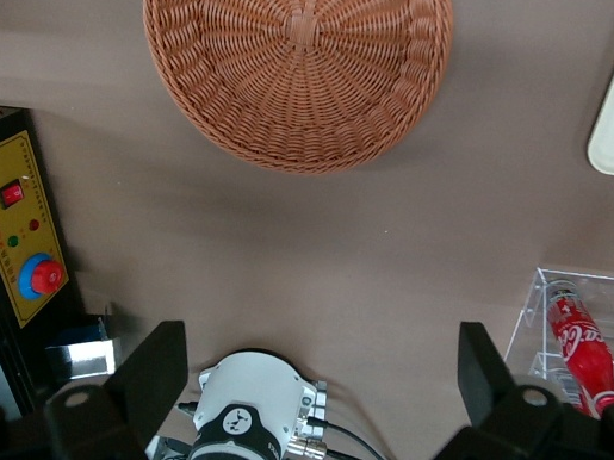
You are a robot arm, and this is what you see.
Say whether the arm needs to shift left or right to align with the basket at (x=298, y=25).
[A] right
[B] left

B

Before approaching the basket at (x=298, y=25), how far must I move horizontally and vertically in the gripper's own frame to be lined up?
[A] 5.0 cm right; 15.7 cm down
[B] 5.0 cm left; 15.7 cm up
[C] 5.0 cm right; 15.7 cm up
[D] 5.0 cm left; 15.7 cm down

B

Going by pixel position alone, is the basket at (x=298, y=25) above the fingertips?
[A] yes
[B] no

A

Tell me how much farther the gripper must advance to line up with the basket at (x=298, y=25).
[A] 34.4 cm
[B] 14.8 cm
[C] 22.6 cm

A

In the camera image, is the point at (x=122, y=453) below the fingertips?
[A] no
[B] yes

B

